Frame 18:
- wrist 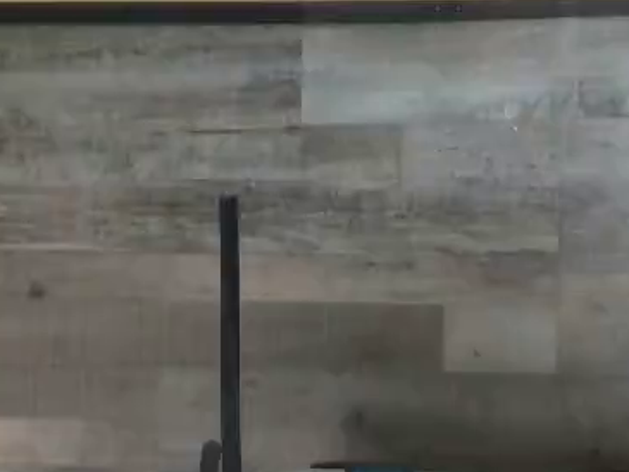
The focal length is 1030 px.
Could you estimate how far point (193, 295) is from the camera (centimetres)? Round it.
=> 102 cm
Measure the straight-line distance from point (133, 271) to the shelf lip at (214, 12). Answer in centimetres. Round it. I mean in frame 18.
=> 26 cm
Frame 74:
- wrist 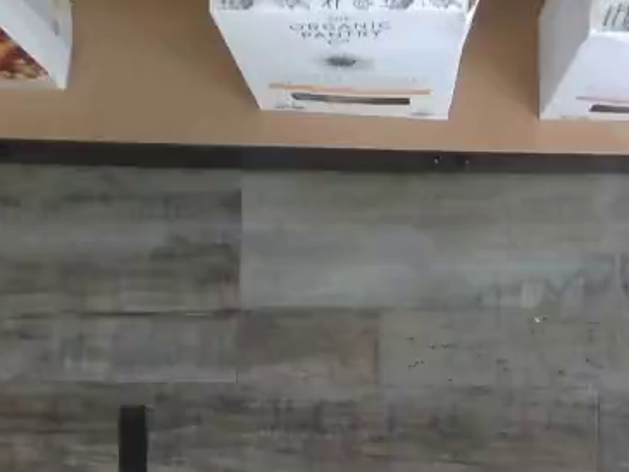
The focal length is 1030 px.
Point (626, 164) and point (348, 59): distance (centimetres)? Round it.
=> 24 cm
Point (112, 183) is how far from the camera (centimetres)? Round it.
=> 74 cm
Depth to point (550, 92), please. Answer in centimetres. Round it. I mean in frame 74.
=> 60 cm
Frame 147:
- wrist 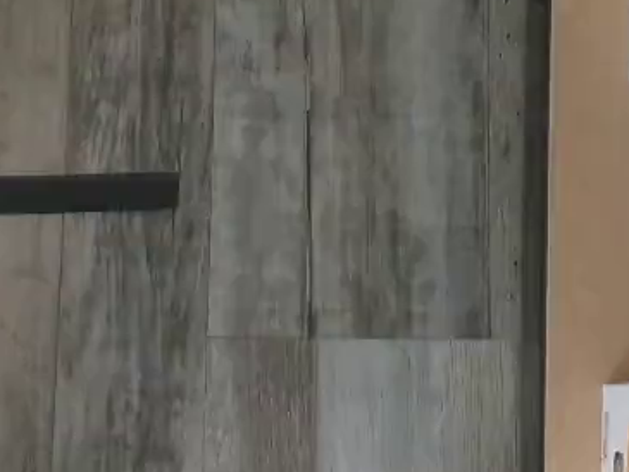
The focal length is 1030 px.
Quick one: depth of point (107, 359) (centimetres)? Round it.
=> 50 cm
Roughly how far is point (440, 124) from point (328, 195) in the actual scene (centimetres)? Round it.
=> 7 cm
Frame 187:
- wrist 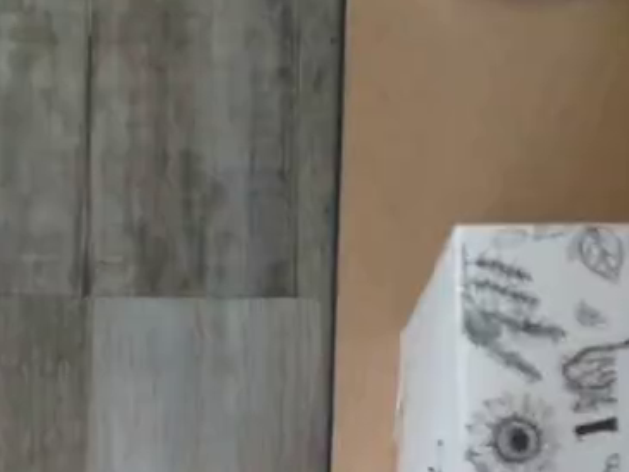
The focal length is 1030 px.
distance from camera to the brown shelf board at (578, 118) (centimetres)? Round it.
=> 36 cm
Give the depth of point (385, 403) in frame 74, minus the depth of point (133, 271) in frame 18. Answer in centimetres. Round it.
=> -33 cm
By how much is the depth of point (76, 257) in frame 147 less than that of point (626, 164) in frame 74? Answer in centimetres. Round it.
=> 18 cm
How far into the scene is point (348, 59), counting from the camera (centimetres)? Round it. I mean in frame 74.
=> 55 cm
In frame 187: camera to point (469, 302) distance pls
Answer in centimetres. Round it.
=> 17 cm
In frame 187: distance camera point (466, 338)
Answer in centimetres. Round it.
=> 17 cm
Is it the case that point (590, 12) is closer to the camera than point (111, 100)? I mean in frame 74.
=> Yes
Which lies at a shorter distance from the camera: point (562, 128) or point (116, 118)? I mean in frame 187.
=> Point (562, 128)
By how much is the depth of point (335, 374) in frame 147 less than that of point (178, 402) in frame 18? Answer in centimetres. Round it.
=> 52 cm
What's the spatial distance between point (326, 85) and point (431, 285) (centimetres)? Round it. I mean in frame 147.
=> 11 cm
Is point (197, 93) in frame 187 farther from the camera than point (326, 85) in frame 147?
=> No
